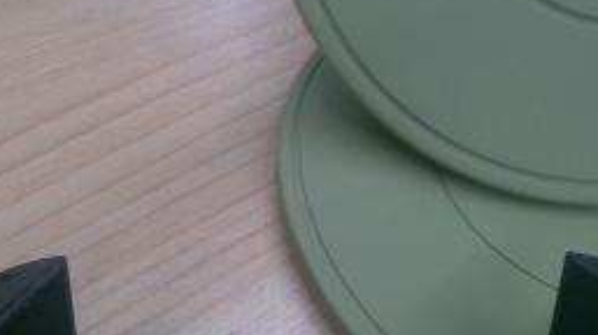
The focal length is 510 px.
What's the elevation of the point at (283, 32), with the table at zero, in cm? It's 0.0 cm up.
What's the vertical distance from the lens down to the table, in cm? The camera is at 11.1 cm.
